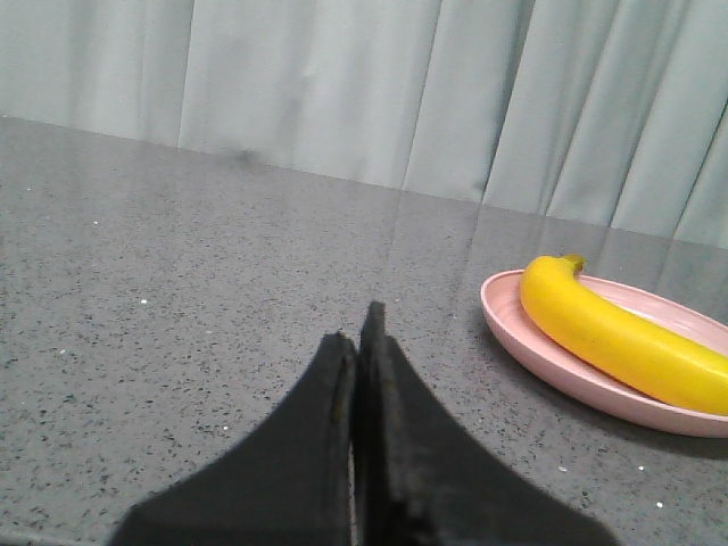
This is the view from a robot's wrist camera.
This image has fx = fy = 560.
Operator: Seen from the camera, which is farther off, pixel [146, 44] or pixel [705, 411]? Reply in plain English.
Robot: Pixel [146, 44], it's more distant.
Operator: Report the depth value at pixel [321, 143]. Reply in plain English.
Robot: I'd estimate 78.1 centimeters.
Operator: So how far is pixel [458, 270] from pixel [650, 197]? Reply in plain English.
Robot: Estimated: 43.4 centimeters.
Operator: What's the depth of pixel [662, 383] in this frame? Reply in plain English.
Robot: The depth is 32.4 centimeters.
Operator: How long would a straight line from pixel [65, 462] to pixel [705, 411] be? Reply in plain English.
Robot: I'd say 31.8 centimeters.
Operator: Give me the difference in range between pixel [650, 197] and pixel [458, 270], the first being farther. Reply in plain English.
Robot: I'd say 28.2 centimeters.
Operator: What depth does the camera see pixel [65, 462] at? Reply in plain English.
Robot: It's about 21.7 centimeters away.
